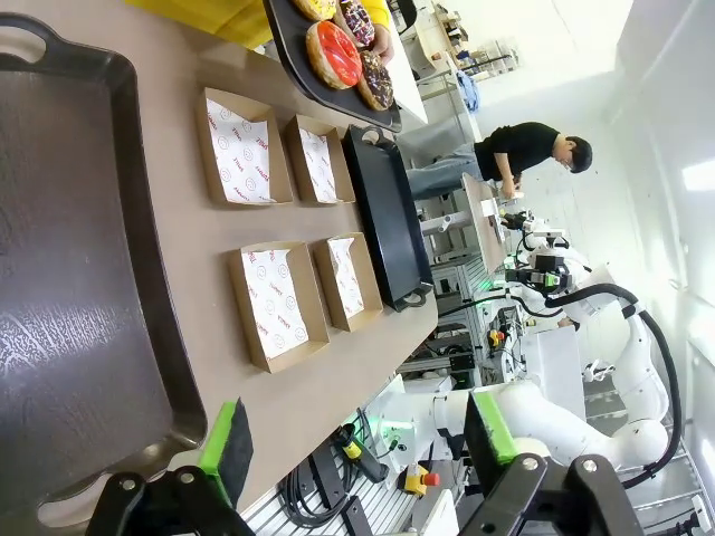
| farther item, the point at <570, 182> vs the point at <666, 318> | the point at <570, 182> |
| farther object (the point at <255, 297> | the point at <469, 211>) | the point at <469, 211> |
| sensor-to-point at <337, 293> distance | 0.60 m |
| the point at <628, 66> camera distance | 2.59 m |
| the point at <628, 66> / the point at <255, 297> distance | 3.71 m |
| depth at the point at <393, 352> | 0.78 m |
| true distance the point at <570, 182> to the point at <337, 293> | 4.05 m |
